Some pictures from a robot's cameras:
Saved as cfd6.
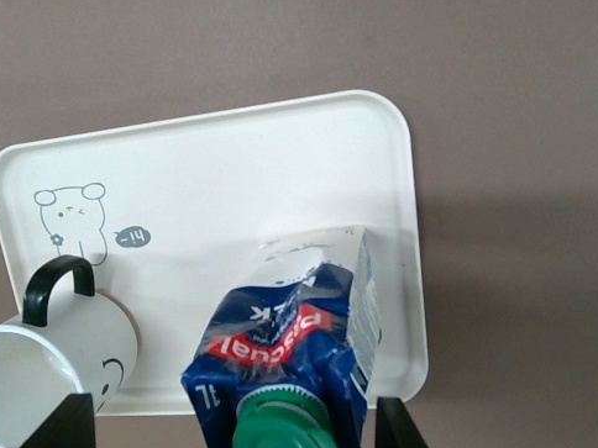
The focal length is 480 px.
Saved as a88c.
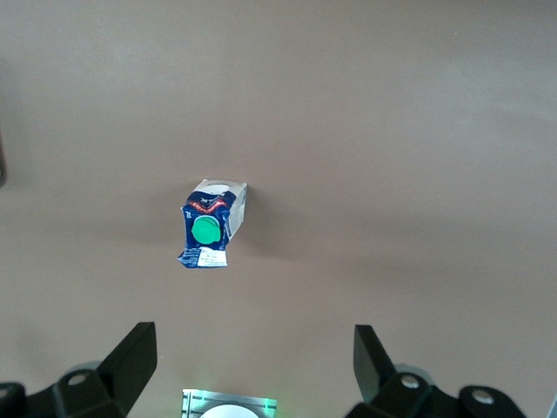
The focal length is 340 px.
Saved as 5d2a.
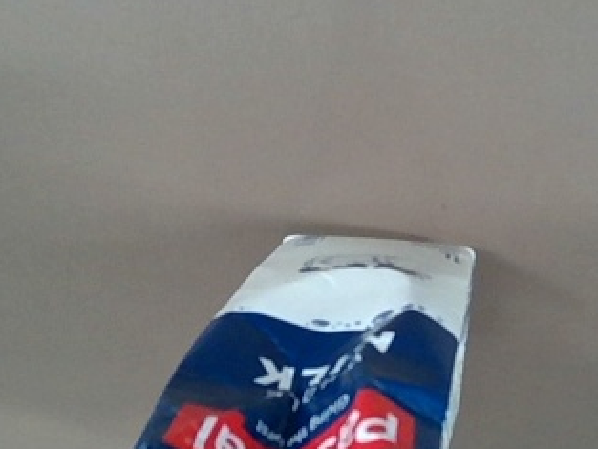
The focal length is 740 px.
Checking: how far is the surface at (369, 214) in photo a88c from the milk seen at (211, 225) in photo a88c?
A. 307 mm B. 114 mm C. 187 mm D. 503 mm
A. 307 mm
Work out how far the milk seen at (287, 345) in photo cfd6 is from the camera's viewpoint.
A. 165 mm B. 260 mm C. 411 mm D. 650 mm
A. 165 mm
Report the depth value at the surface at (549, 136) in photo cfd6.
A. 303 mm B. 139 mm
A. 303 mm
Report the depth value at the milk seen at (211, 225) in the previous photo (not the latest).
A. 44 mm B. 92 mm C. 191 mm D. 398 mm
D. 398 mm
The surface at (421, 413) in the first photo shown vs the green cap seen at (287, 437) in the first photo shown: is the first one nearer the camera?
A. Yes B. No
B. No
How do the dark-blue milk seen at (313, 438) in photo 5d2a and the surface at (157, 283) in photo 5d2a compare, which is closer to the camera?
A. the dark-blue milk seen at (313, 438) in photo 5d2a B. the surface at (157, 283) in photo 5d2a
A. the dark-blue milk seen at (313, 438) in photo 5d2a
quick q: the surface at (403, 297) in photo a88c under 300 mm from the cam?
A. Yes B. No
B. No
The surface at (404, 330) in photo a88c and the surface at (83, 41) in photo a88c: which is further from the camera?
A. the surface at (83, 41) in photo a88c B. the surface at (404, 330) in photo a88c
B. the surface at (404, 330) in photo a88c
